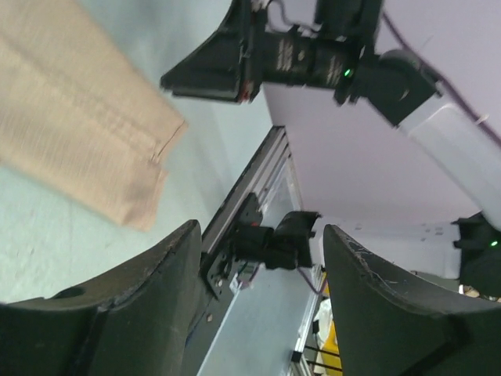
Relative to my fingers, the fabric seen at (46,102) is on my left.
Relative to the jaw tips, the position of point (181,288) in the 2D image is lower.
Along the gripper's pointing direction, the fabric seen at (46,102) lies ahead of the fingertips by 16.1 cm.
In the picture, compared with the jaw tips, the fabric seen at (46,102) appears higher.
